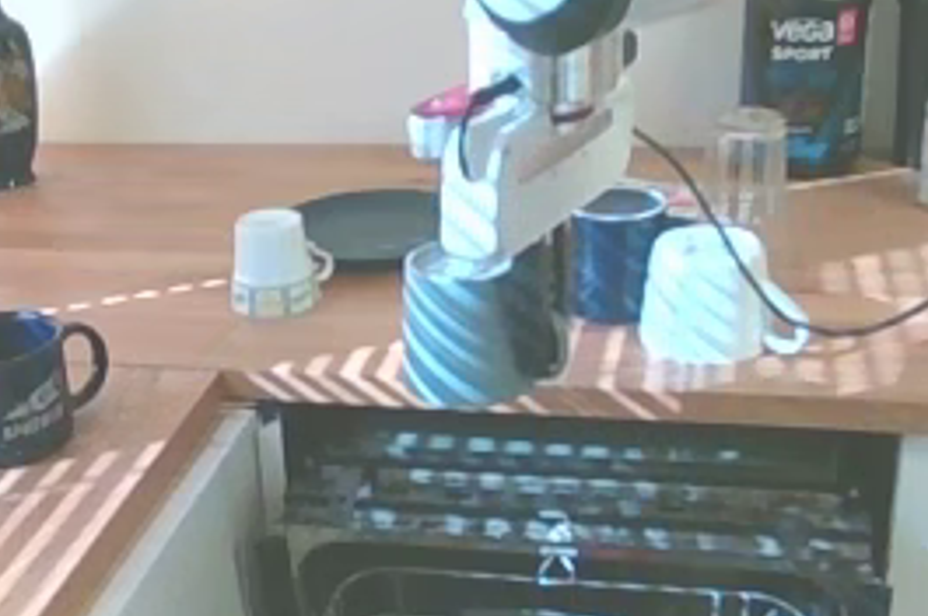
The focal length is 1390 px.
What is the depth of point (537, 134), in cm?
78.4
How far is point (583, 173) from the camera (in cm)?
84.6
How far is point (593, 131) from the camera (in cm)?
85.7
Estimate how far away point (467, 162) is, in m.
0.750
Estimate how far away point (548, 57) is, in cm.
66.7
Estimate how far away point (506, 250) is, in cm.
77.1
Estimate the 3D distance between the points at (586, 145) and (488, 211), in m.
0.127
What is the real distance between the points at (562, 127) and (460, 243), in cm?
9.6
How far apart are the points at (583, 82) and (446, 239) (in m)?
0.118
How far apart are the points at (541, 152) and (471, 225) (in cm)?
7.4
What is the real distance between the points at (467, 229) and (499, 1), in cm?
14.8
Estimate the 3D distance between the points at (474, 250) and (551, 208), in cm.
7.7
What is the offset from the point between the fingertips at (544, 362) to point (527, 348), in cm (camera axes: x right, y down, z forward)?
-1.3, -0.9, -0.9
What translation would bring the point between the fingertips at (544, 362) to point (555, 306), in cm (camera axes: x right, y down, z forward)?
0.2, -3.5, -2.6
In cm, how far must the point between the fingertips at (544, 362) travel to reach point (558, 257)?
7.3
